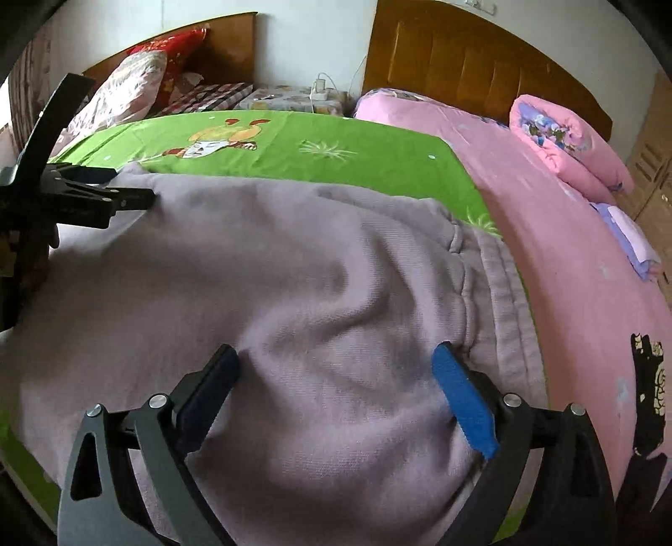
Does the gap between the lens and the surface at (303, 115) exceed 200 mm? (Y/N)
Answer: Y
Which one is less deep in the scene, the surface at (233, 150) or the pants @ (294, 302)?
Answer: the pants @ (294, 302)
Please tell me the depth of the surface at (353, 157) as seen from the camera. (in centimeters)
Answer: 27.8 cm
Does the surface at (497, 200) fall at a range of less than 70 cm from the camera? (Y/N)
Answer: Y
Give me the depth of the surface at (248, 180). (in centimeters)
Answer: 18.1 cm
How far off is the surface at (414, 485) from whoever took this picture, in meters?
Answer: 0.075 m
